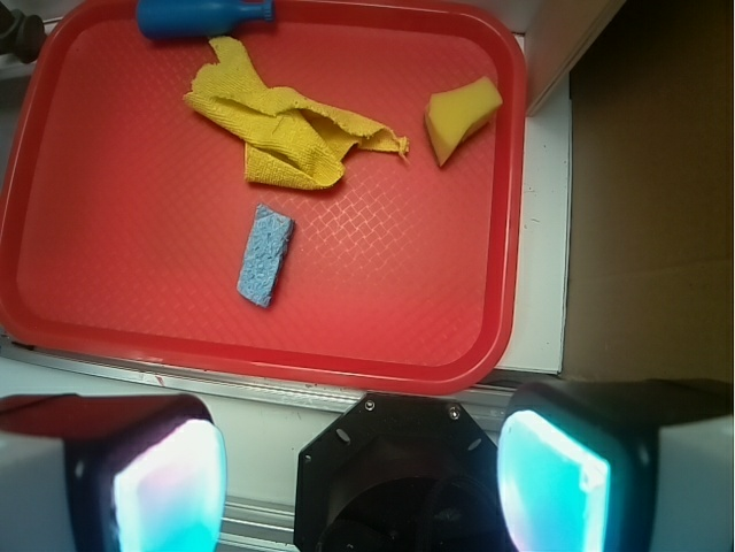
For a person standing opposite the camera and facing it, which side of the green sponge at <462, 116> is the flat blue sponge at <265, 255> on from their point of view, left or right?
Right.

Is a rightward move in the image the correct choice for getting from the flat blue sponge at <265, 255> to the green sponge at <462, 116>?
Yes.

If objects in the photo were listed from top to bottom, which of the green sponge at <462, 116> or the flat blue sponge at <265, 255> would come later?
The flat blue sponge.

